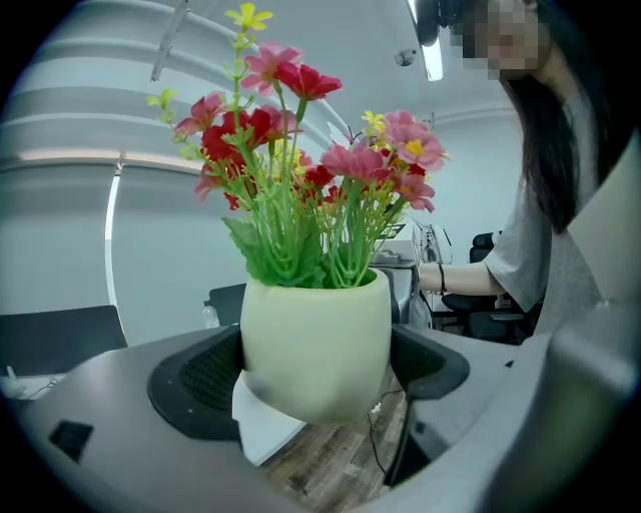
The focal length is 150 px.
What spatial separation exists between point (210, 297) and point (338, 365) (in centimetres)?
75.0

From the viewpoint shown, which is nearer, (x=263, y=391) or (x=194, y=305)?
(x=263, y=391)

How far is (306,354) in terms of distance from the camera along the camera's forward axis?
6.1 centimetres

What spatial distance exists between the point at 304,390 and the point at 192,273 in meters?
1.000

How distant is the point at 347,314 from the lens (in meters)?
0.063

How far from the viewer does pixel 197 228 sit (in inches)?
30.12

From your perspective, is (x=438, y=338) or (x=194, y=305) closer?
(x=438, y=338)

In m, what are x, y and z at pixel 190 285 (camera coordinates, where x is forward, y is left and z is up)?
(0.709, 0.755, -0.173)

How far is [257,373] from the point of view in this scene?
0.225ft

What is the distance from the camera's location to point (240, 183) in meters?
0.067

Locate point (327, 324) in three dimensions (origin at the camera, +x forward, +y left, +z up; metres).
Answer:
(0.061, -0.002, -0.029)

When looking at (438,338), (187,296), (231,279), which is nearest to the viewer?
(438,338)

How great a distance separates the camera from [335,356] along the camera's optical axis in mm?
61

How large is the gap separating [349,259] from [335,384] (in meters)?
0.065

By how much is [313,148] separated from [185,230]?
1259 millimetres

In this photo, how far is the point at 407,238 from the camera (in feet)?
0.612

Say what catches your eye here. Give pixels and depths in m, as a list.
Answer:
- pot [315,346]: 0.061 m

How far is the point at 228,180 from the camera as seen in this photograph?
6.5cm
